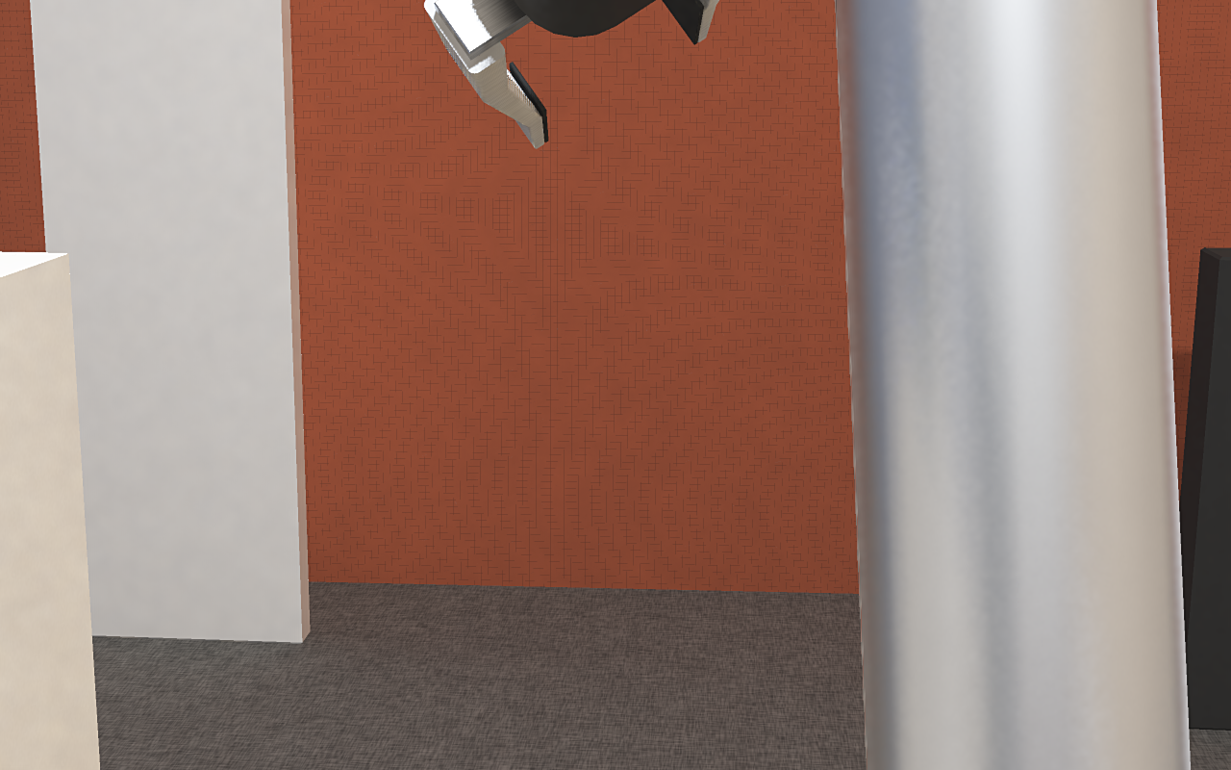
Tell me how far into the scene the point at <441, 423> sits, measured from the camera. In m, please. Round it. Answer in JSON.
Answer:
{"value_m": 3.0}
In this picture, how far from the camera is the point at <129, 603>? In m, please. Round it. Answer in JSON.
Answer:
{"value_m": 2.8}
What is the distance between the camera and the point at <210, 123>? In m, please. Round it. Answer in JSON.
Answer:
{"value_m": 2.6}
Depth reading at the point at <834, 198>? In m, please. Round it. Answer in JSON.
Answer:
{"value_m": 2.9}
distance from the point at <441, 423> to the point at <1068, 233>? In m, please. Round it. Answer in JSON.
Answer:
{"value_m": 2.8}
